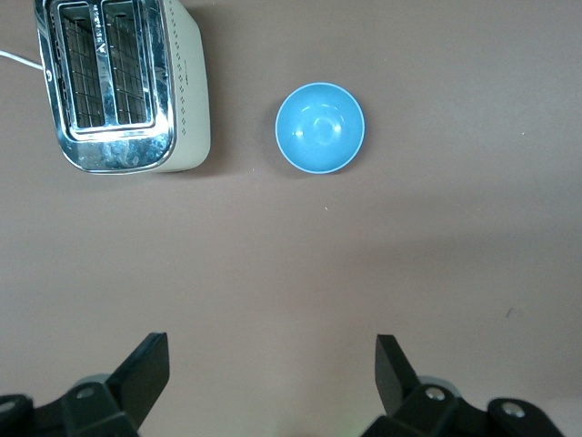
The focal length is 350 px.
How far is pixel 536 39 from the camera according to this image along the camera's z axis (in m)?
0.542

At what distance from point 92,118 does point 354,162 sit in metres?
0.387

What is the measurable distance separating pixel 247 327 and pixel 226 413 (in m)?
0.184

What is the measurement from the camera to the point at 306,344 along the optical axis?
64.1cm

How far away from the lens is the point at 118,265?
634 mm

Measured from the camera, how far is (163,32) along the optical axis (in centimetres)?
40.7

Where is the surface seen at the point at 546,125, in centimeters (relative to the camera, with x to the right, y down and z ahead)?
(40.7, -15.6, 56.1)

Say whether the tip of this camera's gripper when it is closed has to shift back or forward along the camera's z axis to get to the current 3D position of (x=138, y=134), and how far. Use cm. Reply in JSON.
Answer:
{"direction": "forward", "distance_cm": 26.4}

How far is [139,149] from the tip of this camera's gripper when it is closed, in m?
0.356

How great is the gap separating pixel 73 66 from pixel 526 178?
688 mm

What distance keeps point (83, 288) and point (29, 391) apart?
9.79 inches

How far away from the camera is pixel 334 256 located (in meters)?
0.613

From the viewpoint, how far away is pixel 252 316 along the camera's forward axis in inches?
25.08

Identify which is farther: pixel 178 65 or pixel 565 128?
pixel 565 128

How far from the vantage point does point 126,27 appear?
445mm

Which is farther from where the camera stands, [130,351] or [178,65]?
[130,351]

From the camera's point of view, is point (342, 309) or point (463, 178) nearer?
point (463, 178)

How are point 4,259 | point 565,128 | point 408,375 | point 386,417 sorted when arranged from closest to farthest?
1. point 386,417
2. point 408,375
3. point 565,128
4. point 4,259

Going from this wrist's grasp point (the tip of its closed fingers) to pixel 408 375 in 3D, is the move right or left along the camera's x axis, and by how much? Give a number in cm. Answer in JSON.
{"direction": "right", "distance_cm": 4.9}

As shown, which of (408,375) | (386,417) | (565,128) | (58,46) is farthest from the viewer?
(565,128)

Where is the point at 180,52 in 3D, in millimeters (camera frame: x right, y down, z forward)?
(-144, -217, 446)

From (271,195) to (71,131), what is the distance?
0.300 meters

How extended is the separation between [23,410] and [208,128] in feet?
1.660

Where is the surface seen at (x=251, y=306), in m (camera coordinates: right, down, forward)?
(-0.076, 0.151, 0.634)

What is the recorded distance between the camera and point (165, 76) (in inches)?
16.32

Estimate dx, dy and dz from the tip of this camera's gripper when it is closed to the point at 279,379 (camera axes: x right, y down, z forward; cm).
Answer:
(-1.6, 22.9, 49.0)

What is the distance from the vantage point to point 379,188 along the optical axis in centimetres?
59.2
